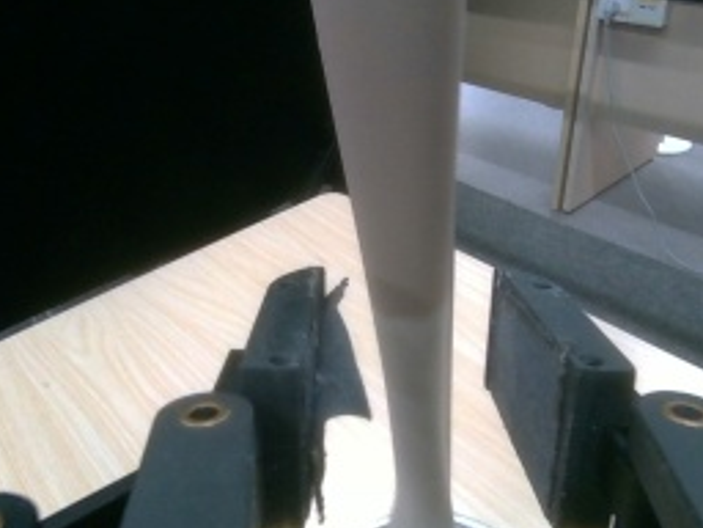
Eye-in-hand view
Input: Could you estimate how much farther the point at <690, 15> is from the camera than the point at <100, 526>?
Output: About 140.8 centimetres.
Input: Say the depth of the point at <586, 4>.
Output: I'd estimate 159.8 centimetres.
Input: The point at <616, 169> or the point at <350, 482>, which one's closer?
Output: I'd say the point at <350, 482>.
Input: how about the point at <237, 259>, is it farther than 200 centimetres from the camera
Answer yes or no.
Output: No.
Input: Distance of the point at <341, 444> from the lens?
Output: I'd say 43.5 centimetres.
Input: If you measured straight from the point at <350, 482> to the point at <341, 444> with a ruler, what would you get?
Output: Close to 3.3 centimetres.
